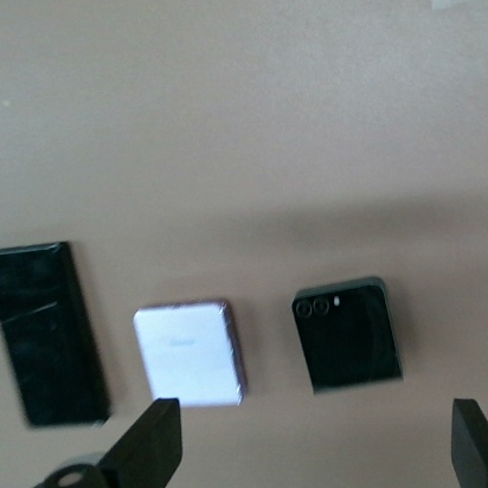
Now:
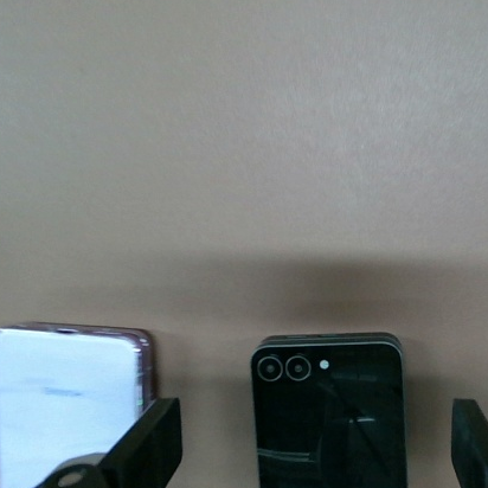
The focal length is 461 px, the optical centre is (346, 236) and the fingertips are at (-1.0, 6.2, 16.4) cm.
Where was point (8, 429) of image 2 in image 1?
[155, 369]
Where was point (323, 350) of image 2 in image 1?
[334, 293]
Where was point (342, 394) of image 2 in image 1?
[351, 318]
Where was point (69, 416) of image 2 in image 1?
[188, 356]
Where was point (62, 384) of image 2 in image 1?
[180, 338]
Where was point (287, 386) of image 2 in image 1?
[316, 319]
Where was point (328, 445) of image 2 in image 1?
[347, 349]
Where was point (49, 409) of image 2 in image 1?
[176, 354]
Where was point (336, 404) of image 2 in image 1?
[349, 325]
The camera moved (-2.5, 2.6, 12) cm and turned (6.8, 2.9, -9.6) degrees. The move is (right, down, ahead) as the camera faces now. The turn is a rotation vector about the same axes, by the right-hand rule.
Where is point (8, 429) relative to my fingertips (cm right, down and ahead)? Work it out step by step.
Same point in image 1: (155, 369)
Lens distortion: small
With the camera's turn undone = (155, 369) rotated by (-6.8, -2.9, 9.6) degrees = (93, 396)
Shift in x = 93 − 8 = 85 px
Pixels from centre = 93 − 346 = -253 px
Depth = (focal length × move right − pixels from centre × move ahead) / shift = (461 × (-2.5) − (-253) × 12) / 85 = (-1152.5 − (-3036)) / 85 = 1883.5 / 85 = 22.2 cm
Right of the camera ≈ -16.4 cm
Down from the camera ≈ 9.4 cm
Offset = (right, down, depth) − fingertips = (-16.4, 9.4, 22.2) − (-1.0, 6.2, 16.4) = (-15.4, 3.2, 5.8) cm
Between the fingers? no
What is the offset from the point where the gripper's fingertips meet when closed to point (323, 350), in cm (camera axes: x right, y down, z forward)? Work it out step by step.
Same point in image 1: (334, 293)
Lens distortion: small
With the camera's turn undone = (334, 293) rotated by (-6.8, -2.9, 9.6) degrees = (296, 345)
Shift in x = 296 − 323 = -27 px
Pixels from centre = 296 − 346 = -50 px
Depth = (focal length × move right − pixels from centre × move ahead) / shift = (461 × (-2.5) − (-50) × 12) / (-27) = (-1152.5 − (-600)) / (-27) = -552.5 / (-27) = 20.5 cm
Right of the camera = (x − centre x) × depth / focal length = (323 − 346) × 20.5 / 461 = -1.0 cm
Down from the camera = (y − centre y) × depth / focal length = (350 − 236) × 20.5 / 461 = 5.1 cm
Offset = (right, down, depth) − fingertips = (-1.0, 5.1, 20.5) − (-1.0, 6.2, 16.4) = (0.0, -1.1, 4.1) cm
Between the fingers? no
